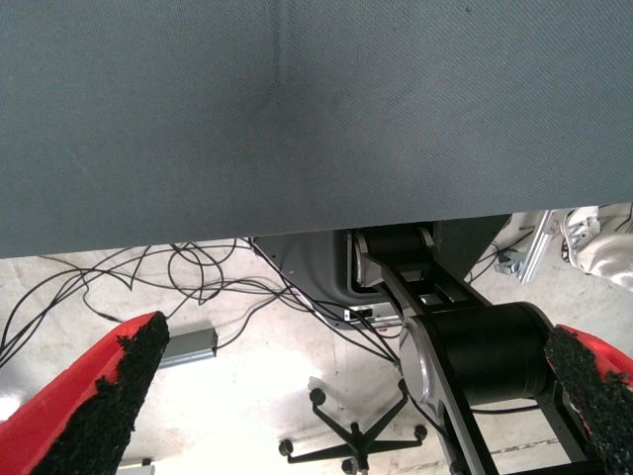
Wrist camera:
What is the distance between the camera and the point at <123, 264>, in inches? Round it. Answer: Depth: 46 in.
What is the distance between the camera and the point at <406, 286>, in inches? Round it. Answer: Depth: 25 in.
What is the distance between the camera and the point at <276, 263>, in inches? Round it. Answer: Depth: 34 in.
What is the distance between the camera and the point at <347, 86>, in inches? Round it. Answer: Depth: 6 in.
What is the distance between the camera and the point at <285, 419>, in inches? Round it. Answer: Depth: 66 in.
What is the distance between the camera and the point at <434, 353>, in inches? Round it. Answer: Depth: 18 in.
